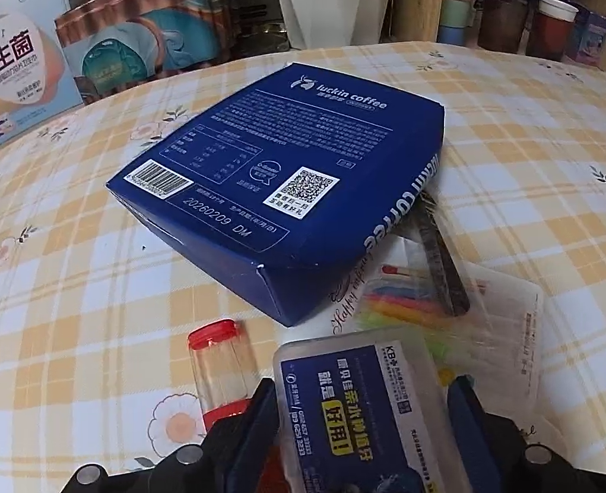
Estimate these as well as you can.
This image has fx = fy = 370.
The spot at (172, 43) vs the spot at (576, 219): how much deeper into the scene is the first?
6.7 inches
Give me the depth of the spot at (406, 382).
4.2 inches
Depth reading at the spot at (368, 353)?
4.5 inches
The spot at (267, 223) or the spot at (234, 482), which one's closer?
The spot at (234, 482)
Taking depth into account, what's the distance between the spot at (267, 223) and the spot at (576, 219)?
7.4 inches
